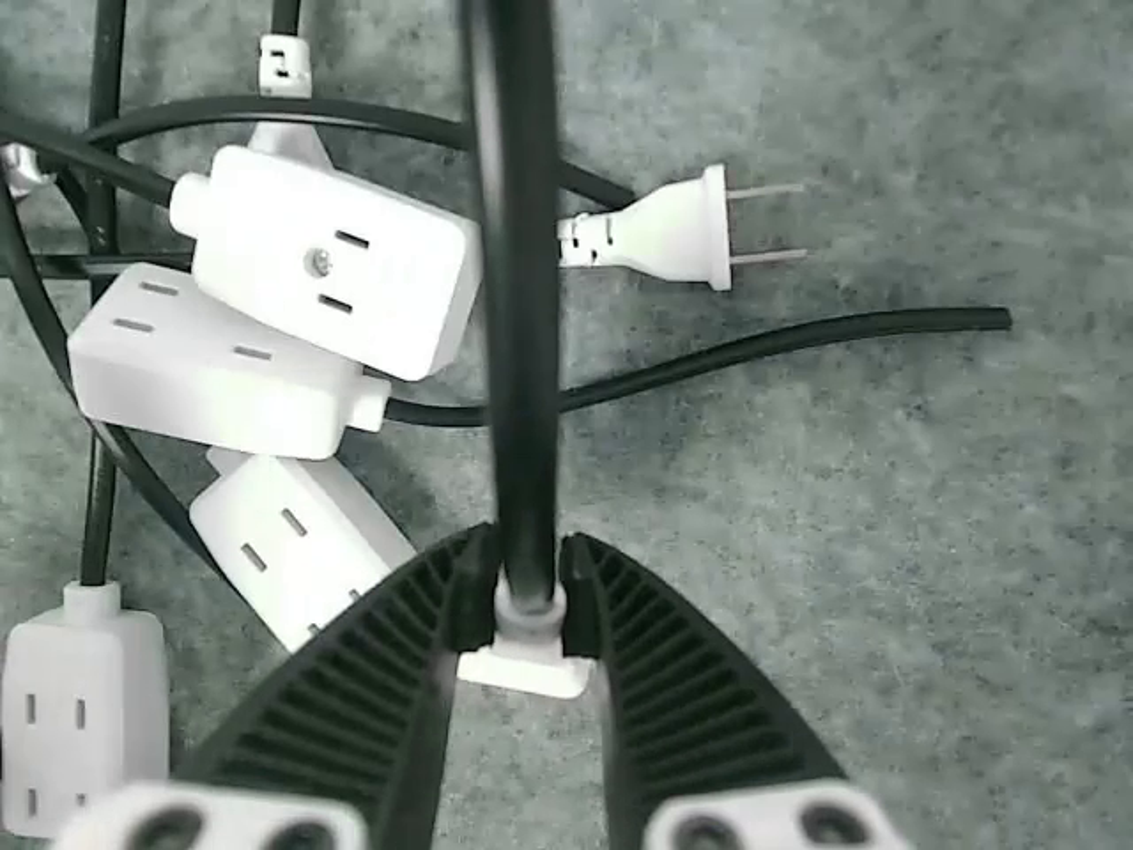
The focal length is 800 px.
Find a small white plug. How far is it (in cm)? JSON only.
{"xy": [670, 234], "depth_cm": 15.8}
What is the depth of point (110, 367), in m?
0.149
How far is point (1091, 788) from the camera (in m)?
0.178
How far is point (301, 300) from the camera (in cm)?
14.6
